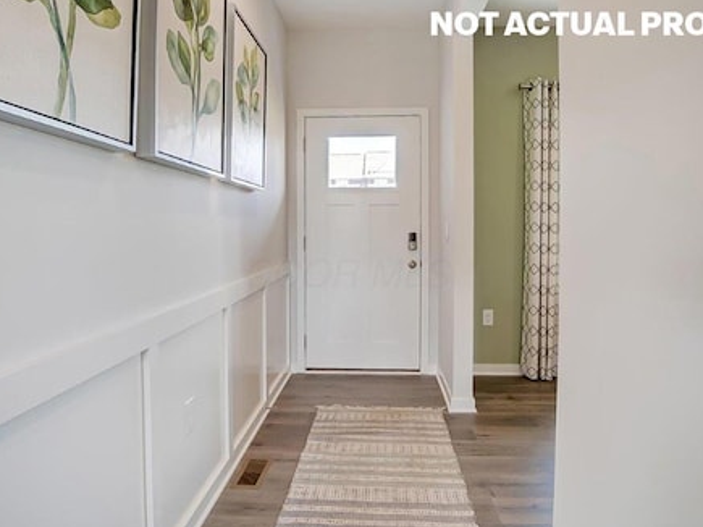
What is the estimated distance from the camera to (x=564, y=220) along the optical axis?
127 cm

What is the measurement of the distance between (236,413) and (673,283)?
7.00 ft

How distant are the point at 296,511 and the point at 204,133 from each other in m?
1.43

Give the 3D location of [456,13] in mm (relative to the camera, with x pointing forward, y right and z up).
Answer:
(3213, 595, 1416)

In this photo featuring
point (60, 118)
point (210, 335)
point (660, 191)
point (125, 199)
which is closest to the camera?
point (660, 191)

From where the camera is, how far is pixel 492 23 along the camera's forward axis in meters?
3.98

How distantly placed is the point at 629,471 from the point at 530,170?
10.7 ft

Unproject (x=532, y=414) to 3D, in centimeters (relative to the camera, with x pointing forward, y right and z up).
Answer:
(324, 104, -87)

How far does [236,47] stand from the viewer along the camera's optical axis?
7.95 ft

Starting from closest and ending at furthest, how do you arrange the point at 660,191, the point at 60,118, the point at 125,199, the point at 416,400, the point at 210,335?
the point at 660,191
the point at 60,118
the point at 125,199
the point at 210,335
the point at 416,400

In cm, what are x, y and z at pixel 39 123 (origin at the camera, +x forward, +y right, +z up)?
(100, -55, 25)

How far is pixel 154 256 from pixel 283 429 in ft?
5.56

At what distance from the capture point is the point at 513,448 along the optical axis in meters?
2.72

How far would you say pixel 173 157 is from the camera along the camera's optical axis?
5.41 ft

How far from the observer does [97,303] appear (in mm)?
1274

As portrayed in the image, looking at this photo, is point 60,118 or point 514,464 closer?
point 60,118

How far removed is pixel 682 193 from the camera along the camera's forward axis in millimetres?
787

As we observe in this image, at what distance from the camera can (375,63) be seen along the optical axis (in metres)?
4.11

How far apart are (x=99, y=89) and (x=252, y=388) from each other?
79.3 inches

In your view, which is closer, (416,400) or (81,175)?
(81,175)

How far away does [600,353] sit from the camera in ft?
3.52

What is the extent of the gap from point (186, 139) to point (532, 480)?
6.32 feet

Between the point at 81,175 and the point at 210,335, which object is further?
the point at 210,335
